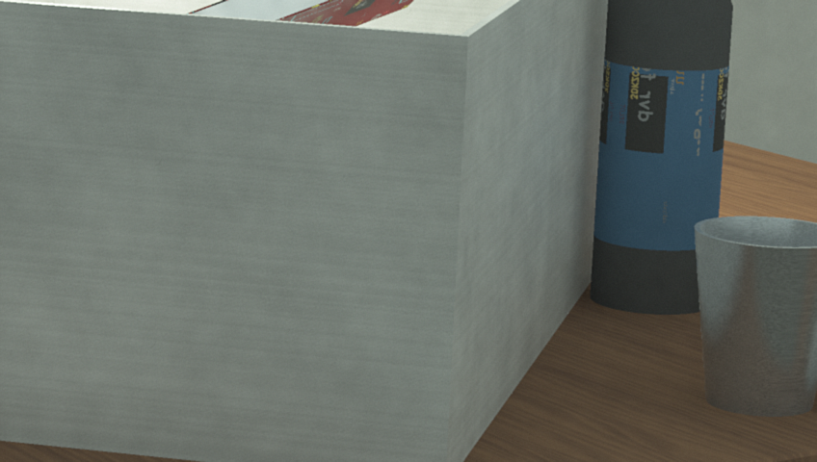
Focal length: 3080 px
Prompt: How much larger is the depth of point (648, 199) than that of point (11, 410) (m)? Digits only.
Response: 0.33

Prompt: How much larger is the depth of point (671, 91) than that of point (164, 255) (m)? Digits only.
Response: 0.35

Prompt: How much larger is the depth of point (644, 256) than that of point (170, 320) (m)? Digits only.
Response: 0.36

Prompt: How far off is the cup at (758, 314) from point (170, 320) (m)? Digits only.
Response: 0.33

